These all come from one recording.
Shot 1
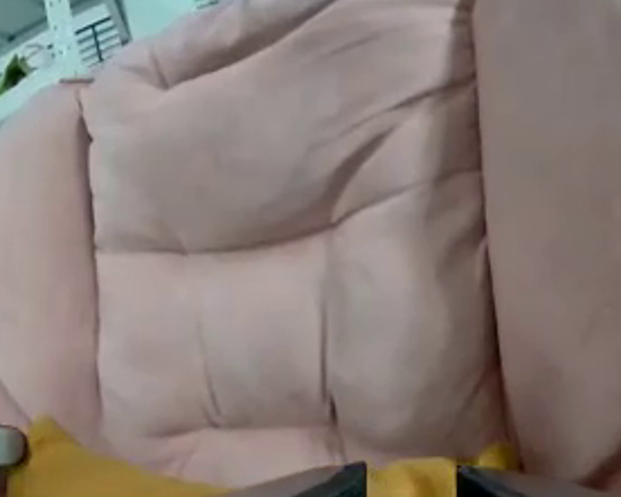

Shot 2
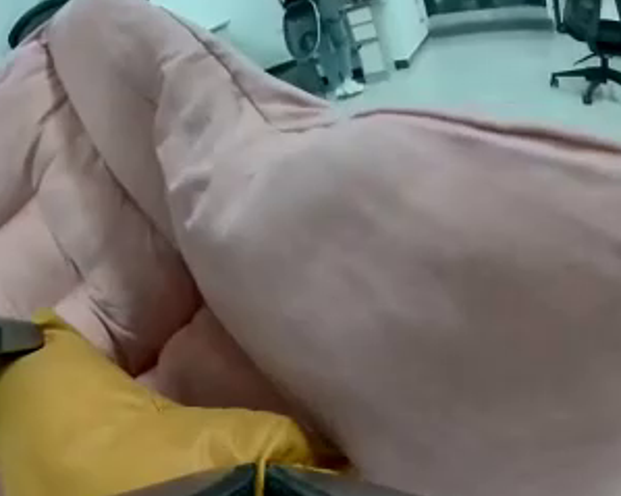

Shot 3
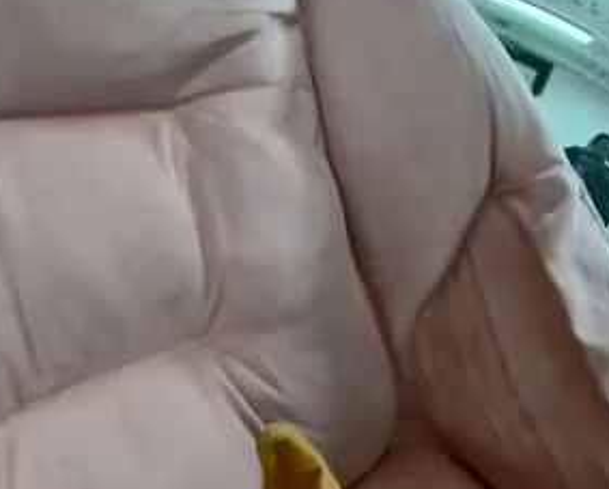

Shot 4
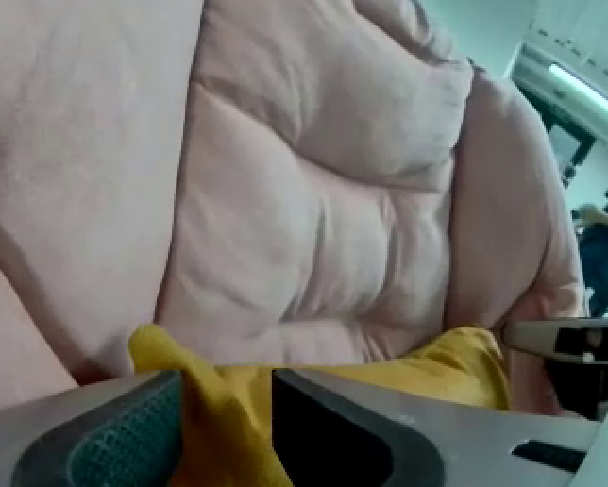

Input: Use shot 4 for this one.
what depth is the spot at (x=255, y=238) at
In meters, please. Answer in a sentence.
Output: It's 0.197 metres away.
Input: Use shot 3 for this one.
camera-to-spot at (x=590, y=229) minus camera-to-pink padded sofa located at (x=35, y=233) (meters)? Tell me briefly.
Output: 0.060 metres behind.
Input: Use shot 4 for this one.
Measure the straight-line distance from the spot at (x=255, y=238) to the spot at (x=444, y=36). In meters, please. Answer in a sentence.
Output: I'd say 0.327 metres.
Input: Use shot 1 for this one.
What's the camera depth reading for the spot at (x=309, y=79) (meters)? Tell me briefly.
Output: About 0.226 metres.
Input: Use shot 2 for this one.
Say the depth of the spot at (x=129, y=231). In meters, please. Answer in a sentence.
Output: The spot at (x=129, y=231) sits about 0.346 metres away.
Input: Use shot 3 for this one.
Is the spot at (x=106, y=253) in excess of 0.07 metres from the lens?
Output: yep
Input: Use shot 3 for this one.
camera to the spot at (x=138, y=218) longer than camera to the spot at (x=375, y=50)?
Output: nope
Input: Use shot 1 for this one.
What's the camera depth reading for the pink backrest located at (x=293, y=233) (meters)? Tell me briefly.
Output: 0.253 metres or so.
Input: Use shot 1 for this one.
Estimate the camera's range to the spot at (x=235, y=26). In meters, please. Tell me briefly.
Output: Around 0.253 metres.
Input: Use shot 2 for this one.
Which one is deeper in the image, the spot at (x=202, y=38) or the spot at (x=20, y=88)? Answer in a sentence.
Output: The spot at (x=20, y=88) is farther.
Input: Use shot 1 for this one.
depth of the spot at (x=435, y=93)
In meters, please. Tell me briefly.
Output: Around 0.205 metres.
